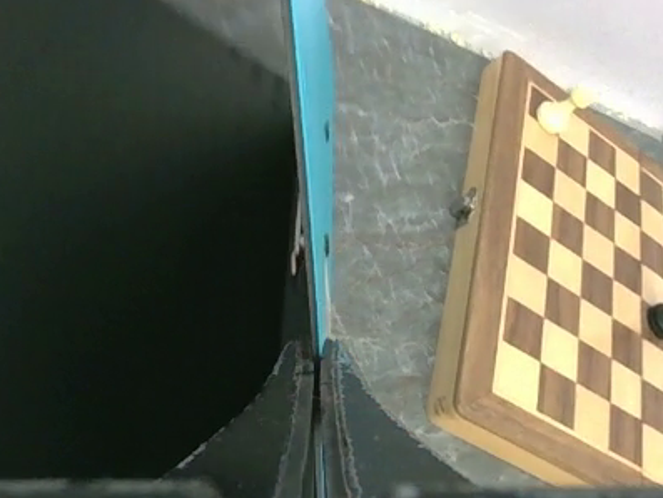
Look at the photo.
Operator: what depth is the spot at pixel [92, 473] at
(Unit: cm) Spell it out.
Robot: twenty-eight centimetres
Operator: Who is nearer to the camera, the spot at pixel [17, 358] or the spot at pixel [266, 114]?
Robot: the spot at pixel [17, 358]
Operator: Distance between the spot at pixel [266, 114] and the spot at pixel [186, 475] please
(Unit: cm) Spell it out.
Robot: thirty-four centimetres
